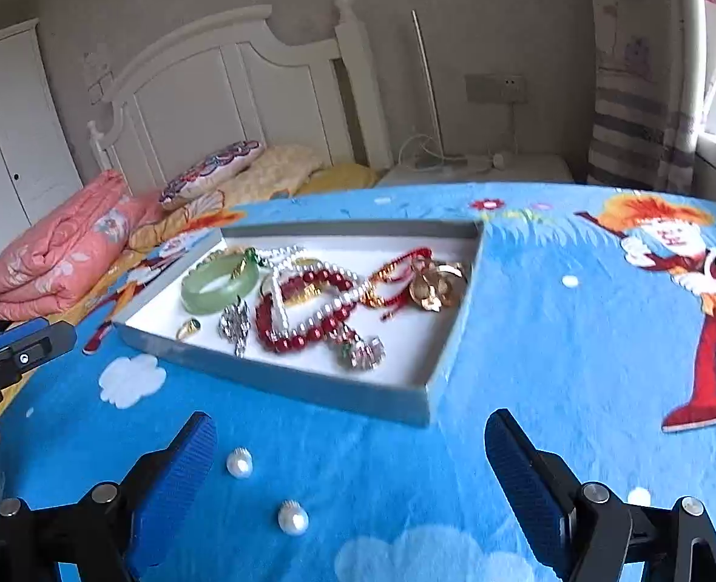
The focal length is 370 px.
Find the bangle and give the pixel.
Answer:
[219,284]

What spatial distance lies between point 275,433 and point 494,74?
1.075 meters

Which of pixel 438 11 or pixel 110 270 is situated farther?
pixel 110 270

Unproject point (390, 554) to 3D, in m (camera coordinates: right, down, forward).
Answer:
(0.014, 0.109, 0.128)

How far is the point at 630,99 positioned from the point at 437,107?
23.11 inches

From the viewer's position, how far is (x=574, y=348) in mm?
195

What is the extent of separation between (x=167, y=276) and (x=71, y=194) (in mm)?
2200

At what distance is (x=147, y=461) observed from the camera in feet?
0.249

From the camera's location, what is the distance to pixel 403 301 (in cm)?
26.2

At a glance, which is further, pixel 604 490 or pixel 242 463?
pixel 242 463

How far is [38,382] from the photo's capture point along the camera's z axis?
29.7cm

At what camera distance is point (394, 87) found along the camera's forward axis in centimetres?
101.7

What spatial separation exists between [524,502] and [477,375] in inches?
4.99

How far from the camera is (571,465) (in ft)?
0.454

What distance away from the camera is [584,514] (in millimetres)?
58

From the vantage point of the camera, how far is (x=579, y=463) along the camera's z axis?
138mm

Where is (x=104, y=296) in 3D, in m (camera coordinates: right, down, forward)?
(-0.345, 0.001, 0.427)

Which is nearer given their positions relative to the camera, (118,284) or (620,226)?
(620,226)

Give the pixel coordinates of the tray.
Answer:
(368, 397)
